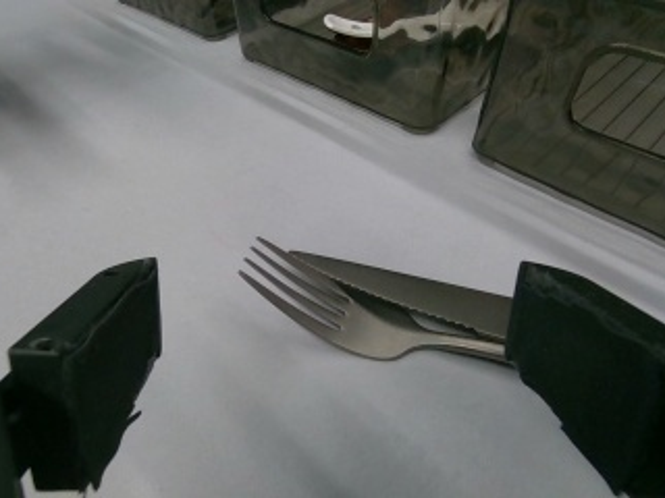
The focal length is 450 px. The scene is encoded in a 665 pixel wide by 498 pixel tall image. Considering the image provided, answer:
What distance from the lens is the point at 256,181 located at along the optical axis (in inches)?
8.37

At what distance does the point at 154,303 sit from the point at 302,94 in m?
0.204

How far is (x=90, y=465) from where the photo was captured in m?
0.062

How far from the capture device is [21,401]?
0.058 m

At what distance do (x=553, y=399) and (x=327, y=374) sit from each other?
7.6cm

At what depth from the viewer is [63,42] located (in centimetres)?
33.2

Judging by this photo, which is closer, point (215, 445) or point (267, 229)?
point (215, 445)

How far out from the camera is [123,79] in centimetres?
28.7

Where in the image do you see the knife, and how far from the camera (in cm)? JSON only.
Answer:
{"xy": [414, 287], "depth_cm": 16.2}

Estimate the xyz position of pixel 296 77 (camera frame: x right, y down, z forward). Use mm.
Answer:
(-22, -103, 271)

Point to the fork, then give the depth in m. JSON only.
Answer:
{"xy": [348, 306], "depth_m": 0.160}

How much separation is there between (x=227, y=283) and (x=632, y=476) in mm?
135

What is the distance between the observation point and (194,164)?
22.3 centimetres

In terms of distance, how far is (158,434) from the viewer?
0.135 metres

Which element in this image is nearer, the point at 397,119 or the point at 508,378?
the point at 508,378

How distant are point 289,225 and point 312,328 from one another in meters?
0.053

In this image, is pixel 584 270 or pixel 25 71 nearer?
pixel 584 270

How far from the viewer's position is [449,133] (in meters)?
0.231

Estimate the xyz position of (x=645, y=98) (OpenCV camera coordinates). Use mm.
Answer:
(157, -76, 243)
